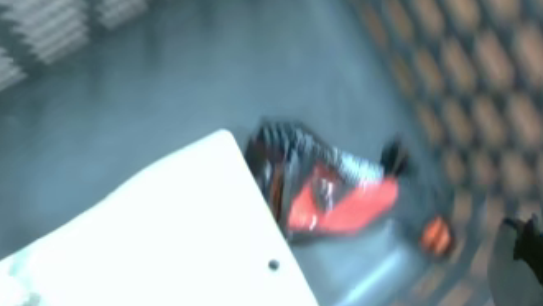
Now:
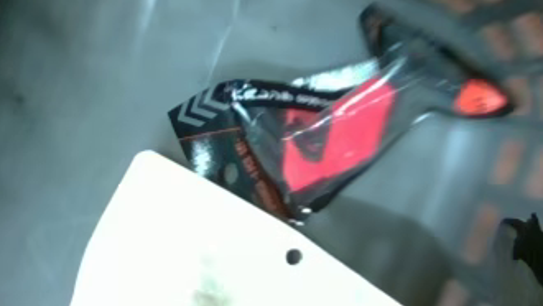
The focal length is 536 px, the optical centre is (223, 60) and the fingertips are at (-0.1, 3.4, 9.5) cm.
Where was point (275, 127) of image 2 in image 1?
[305, 172]
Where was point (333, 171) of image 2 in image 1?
[323, 225]
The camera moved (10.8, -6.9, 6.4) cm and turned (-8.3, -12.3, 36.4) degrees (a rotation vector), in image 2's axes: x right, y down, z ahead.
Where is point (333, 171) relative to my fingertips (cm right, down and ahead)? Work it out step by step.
In image 1: (323, 225)
Lens distortion: small
With the camera's turn undone = (323, 225) rotated by (8.3, 12.3, -36.4) degrees = (499, 25)
Parallax in x = 499 - 333 = 166 px
Pixels from centre = 499 - 223 = 276 px
Depth = (focal length * move right - pixels from centre * move ahead) / parallax = (536 * 10.8 - 276 * 6.4) / 166 = (5788.8 - 1766.4) / 166 = 4022.4 / 166 = 24.2 cm
Right of the camera = (x - centre x) * depth / focal length = (333 - 223) * 24.2 / 536 = 5.0 cm
Down from the camera = (y - centre y) * depth / focal length = (171 - 60) * 24.2 / 536 = 5.0 cm
From the fingertips = (right, down, depth) - fingertips = (5.0, 5.0, 24.2) - (-0.1, 3.4, 9.5) = (5.1, 1.6, 14.7) cm
Between the fingers? no
